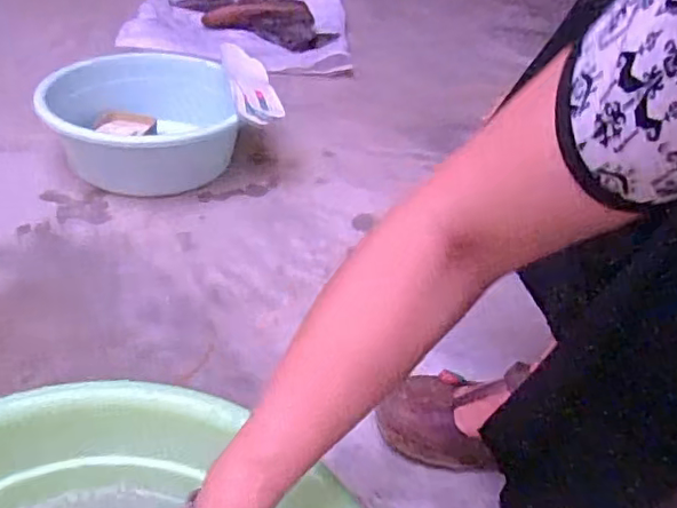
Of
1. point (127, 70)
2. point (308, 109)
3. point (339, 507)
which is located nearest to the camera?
point (339, 507)

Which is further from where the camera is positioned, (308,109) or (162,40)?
(162,40)

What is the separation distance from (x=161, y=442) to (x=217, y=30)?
1289mm

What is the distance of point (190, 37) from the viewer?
1.51m

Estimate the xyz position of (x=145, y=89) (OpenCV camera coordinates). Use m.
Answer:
(-0.326, -0.278, 1.083)

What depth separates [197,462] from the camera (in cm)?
49.1

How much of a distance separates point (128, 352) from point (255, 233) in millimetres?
293

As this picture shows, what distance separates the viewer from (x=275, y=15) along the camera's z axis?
1591 mm

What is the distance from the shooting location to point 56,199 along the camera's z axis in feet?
2.98

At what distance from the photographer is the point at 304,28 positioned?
5.251 feet

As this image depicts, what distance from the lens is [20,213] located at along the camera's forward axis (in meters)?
0.87

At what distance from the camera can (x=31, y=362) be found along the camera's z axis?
646 millimetres

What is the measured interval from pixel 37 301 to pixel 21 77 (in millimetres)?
1154

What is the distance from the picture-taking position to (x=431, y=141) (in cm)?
119.0

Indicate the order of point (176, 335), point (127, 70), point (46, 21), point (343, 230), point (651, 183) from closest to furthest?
point (651, 183)
point (176, 335)
point (343, 230)
point (127, 70)
point (46, 21)

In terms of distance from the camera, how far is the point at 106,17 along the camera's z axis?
191.7 centimetres

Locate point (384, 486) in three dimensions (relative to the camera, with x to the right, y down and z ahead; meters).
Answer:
(0.041, 0.209, 0.592)

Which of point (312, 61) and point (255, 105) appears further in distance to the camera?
point (312, 61)

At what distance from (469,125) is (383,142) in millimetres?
195

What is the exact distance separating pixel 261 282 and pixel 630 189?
0.59 meters

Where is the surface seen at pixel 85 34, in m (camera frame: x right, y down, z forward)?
(-0.752, -0.650, 1.888)

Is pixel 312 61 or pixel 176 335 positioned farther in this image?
pixel 312 61
